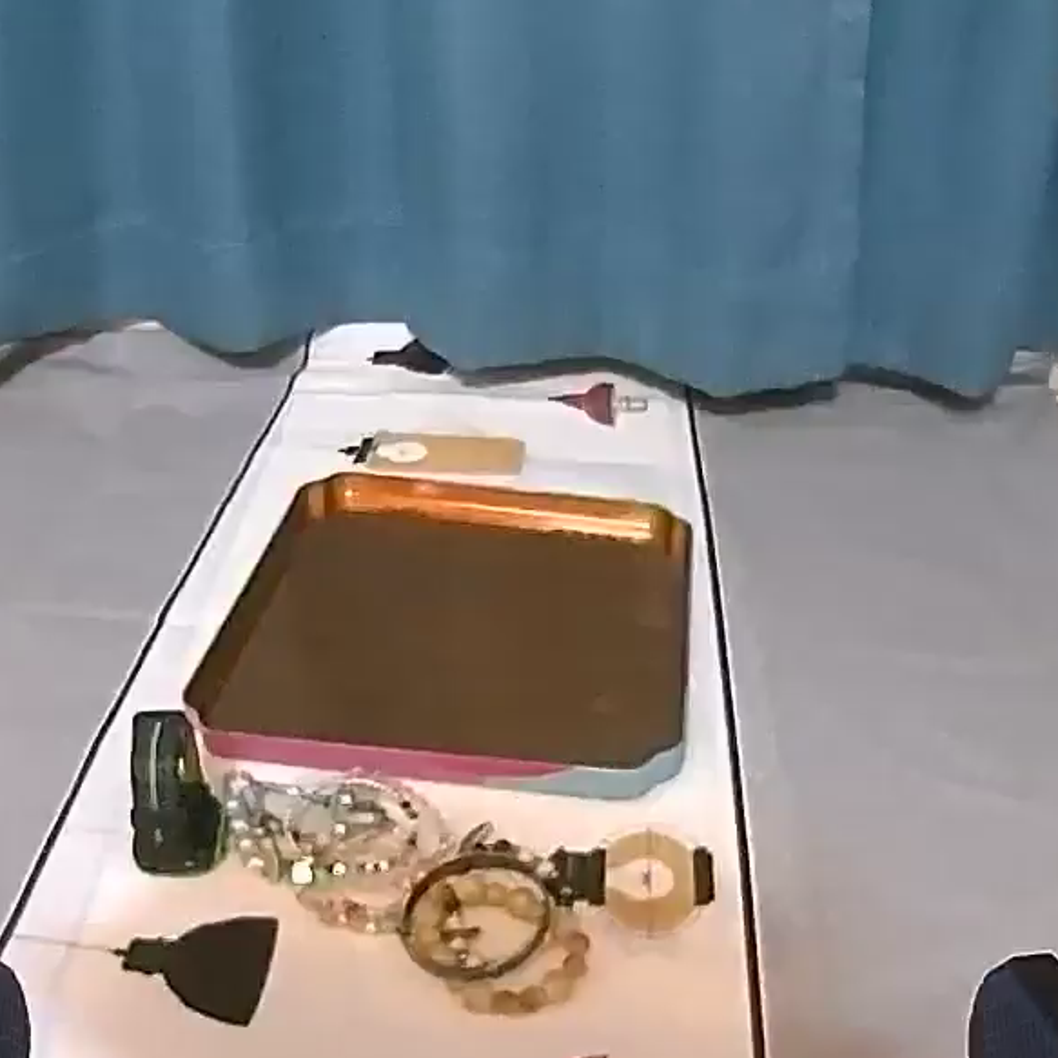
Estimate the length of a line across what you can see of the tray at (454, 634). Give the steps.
True size ≈ 26.0 cm
Edge pixels: (231, 609), (688, 657)
Size in pixels = √((688 - 231)² + (657 - 609)²) = 460 px
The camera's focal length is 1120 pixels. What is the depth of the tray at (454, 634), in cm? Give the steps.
Distance from the camera = focal length × true size / size in pixels = 1120 × 26.0 / 460 = 63.3 cm
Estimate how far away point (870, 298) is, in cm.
81.5
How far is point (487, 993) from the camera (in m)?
0.434
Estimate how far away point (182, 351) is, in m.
0.946
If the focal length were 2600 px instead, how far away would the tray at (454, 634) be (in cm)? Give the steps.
Distance from the camera = focal length × true size / size in pixels = 2600 × 26.0 / 460 = 147.0 cm
